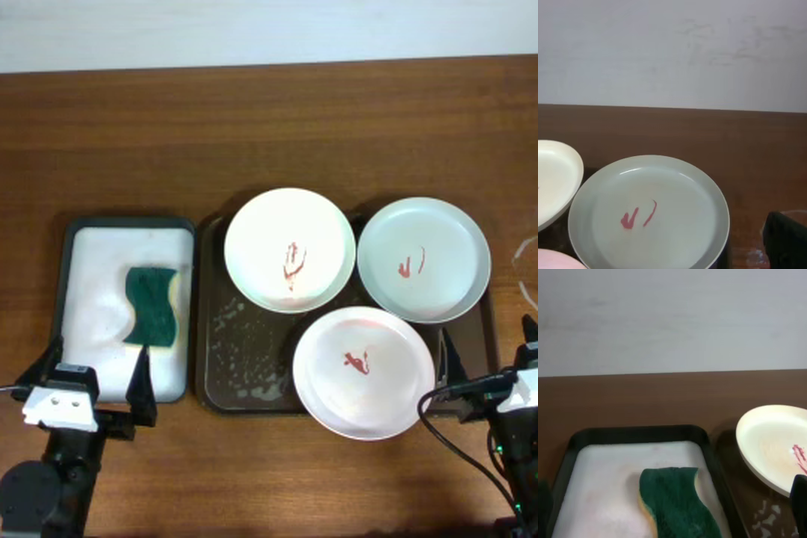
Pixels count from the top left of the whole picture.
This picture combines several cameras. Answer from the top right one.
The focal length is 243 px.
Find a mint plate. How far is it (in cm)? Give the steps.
Pixel: (648, 213)
Edge pixels: (569, 212), (728, 212)
Size in the image = 728 − 569 = 159 px
Real size ≈ 18.8 cm
Distance from the camera = focal length × real size ÷ size in the image = 243 × 18.8 ÷ 159 = 28.7 cm
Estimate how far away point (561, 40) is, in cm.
59.0
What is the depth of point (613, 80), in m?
0.622
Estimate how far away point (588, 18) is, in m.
0.560
